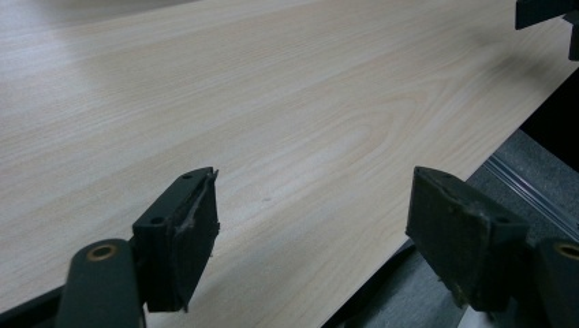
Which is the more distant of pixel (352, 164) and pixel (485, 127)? pixel (485, 127)
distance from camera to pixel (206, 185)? 0.088 meters
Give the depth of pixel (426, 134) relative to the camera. 0.206 meters
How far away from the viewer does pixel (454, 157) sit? 0.200 meters
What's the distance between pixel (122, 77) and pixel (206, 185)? 0.126 meters
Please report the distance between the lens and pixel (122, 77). 0.173 meters
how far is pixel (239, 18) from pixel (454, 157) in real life 0.188 meters
